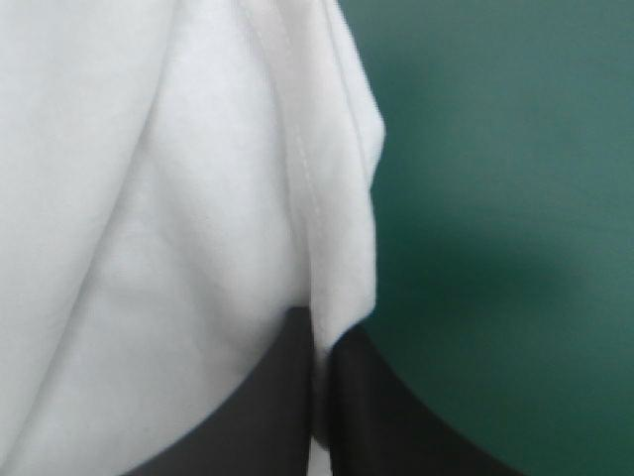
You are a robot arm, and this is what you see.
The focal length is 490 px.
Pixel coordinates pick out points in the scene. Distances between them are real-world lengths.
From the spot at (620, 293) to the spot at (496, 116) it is 2 inches.
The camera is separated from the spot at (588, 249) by 4 inches.
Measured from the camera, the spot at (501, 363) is 5 inches away.
